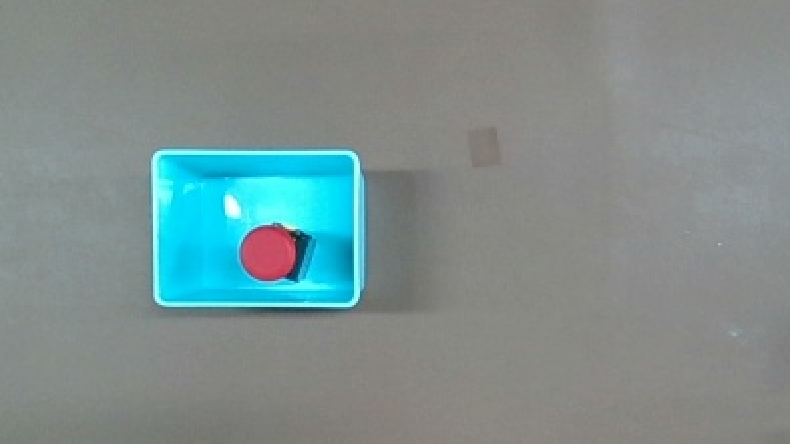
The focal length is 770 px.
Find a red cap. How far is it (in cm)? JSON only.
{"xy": [269, 249], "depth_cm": 53.7}
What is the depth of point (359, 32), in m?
0.598
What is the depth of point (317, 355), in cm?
61.6
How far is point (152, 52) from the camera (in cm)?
59.9
